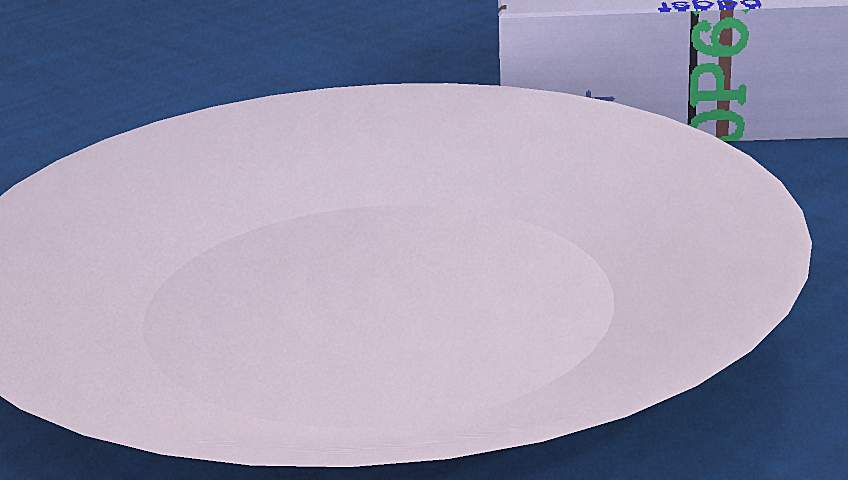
Pixel (25, 171) nearer to the lens than pixel (728, 225)? (yes/no)
no
What distance separates pixel (482, 297) from the camera? Tell me briefly.
The depth is 29.6 cm.
Give me the range from the camera to the plate @ (386, 274). Tell me briefly.
The camera is 30.7 cm from the plate @ (386, 274).
Tell me if pixel (609, 324) is nearer to the camera than 10 cm. (yes/no)
no
Find the depth of pixel (723, 285). Tell me briefly.
27.4 cm or so.
Could you estimate how far pixel (537, 331) is from the camera? Tell me briefly.
It's 28.3 cm away.
Estimate the distance from the camera to pixel (550, 310). Tell me briefly.
It's 29.0 cm away.
